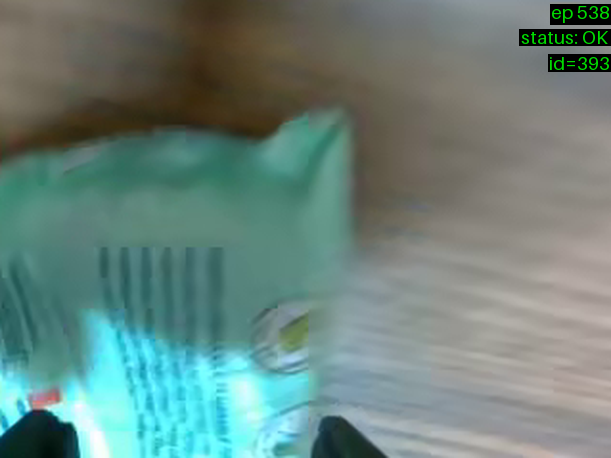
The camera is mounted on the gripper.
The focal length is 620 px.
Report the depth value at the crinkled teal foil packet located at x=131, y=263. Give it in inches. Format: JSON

{"estimate_in": 3.6}

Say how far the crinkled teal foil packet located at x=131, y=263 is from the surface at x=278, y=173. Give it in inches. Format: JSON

{"estimate_in": 1.1}

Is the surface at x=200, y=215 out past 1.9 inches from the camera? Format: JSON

{"estimate": true}

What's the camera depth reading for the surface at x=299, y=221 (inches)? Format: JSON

{"estimate_in": 4.0}

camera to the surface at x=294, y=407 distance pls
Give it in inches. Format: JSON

{"estimate_in": 4.2}

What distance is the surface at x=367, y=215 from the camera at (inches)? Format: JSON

{"estimate_in": 4.6}

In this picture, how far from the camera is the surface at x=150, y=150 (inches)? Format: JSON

{"estimate_in": 3.9}

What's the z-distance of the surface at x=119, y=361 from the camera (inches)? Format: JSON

{"estimate_in": 3.8}

